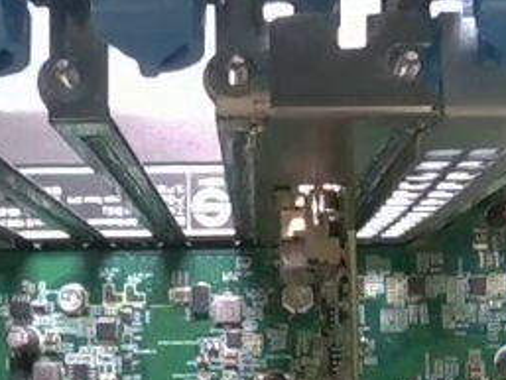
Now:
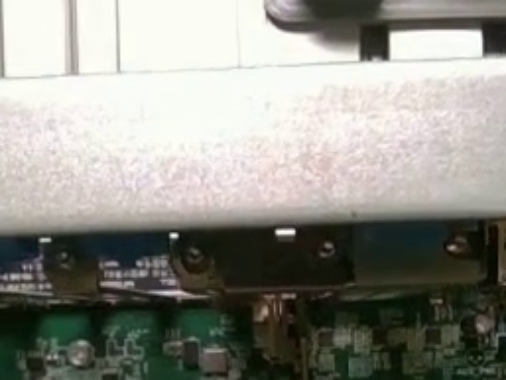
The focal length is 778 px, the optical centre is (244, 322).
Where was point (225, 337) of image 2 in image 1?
[240, 283]
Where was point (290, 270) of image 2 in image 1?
[362, 86]
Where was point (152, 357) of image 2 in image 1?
[155, 305]
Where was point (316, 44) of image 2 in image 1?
out of view
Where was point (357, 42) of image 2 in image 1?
out of view
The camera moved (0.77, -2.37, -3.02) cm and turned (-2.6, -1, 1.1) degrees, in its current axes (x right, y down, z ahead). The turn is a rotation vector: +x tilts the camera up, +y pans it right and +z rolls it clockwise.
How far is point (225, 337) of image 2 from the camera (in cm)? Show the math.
In image 1: (240, 283)
Lens distortion: small
Corrected for the turn = (240, 283) rotated by (2.6, 1, -1.1) degrees = (252, 247)
Disparity in y = 247 − 337 = -90 px
Pixels from centre = 247 − 322 = -75 px
Depth = (focal length × move down − pixels from centre × move ahead) ÷ disparity = (778 × (-2.37) − (-75) × (-3.02)) ÷ (-90) = (-1843.86 − 226.5) ÷ (-90) = -2070.36 ÷ (-90) = 23.0 cm
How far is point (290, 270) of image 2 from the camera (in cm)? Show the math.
In image 1: (362, 86)
Lens distortion: small
Corrected for the turn = (362, 86) rotated by (2.6, 1, -1.1) degrees = (373, 44)
Disparity in y = 44 − 270 = -226 px
Pixels from centre = 44 − 322 = -278 px
Depth = (focal length × move down − pixels from centre × move ahead) ÷ disparity = (778 × (-2.37) − (-278) × (-3.02)) ÷ (-226) = (-1843.86 − 839.56) ÷ (-226) = -2683.42 ÷ (-226) = 11.9 cm
